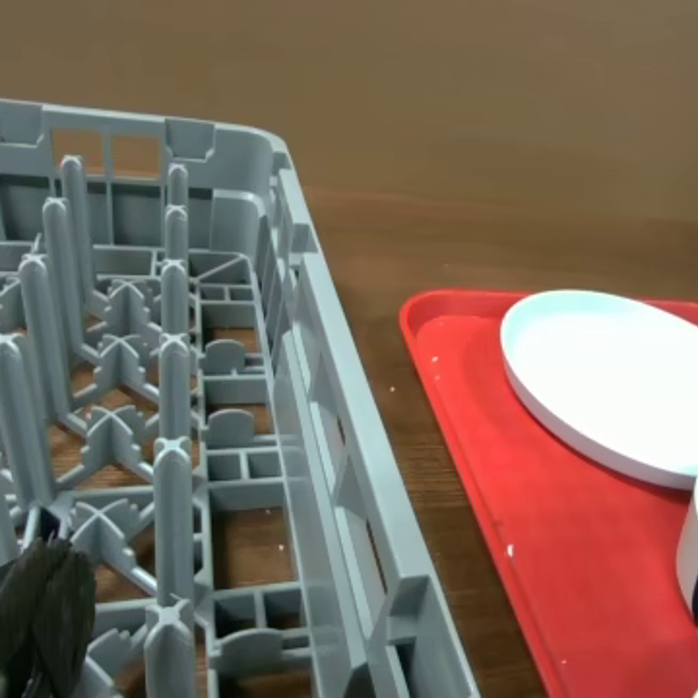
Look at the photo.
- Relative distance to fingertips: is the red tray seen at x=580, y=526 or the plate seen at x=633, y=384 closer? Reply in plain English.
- Nearer: the red tray
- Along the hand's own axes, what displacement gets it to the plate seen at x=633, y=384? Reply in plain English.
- The TCP reaches the plate seen at x=633, y=384 after a tool-frame translation of 15.6 cm right, 12.9 cm down and 29.1 cm forward.
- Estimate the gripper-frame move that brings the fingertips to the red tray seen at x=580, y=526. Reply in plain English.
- The gripper should go 9.1 cm right, 14.1 cm down and 16.9 cm forward.
